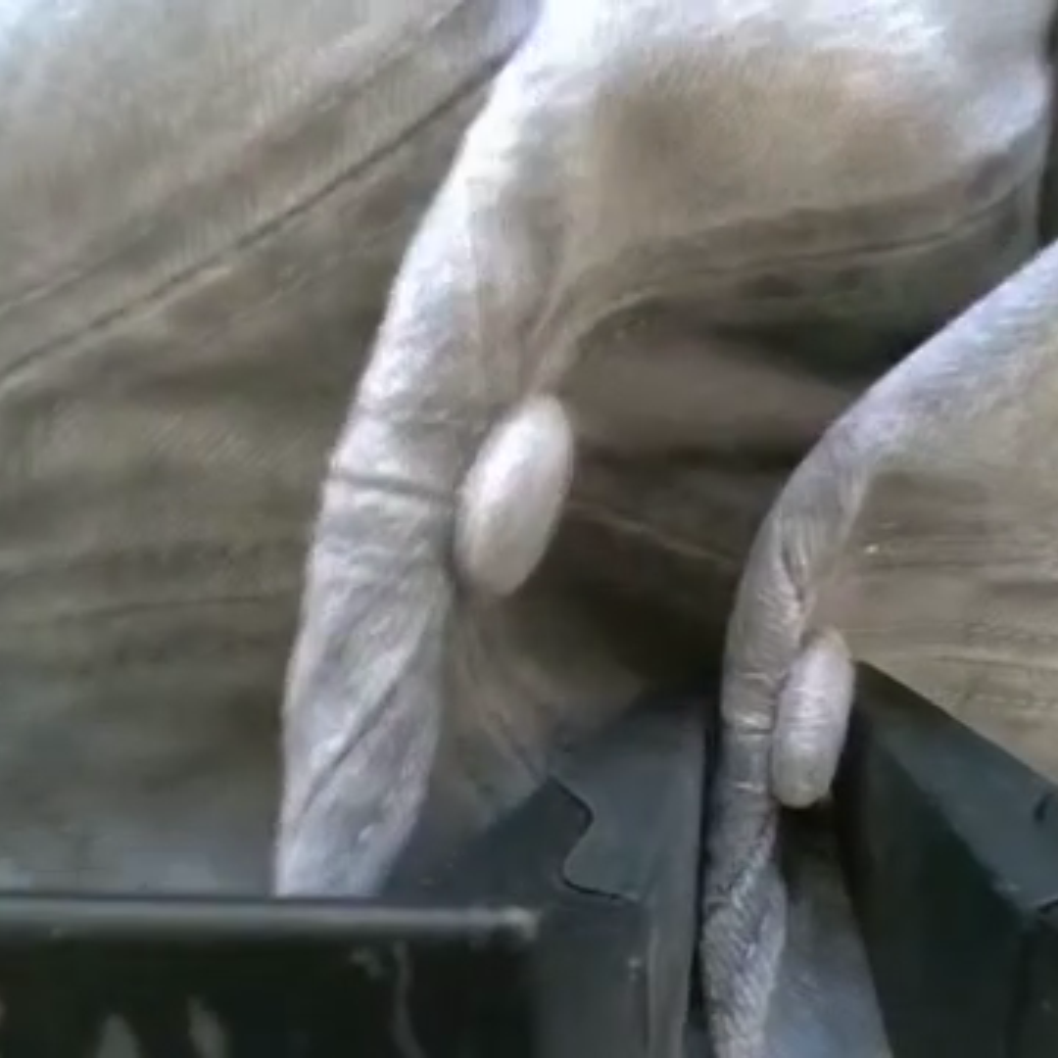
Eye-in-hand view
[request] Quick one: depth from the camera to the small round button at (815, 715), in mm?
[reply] Approximately 87 millimeters
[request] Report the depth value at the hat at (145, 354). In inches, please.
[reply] Approximately 3.2 inches
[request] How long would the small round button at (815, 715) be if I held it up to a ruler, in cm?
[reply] Approximately 1.7 centimeters
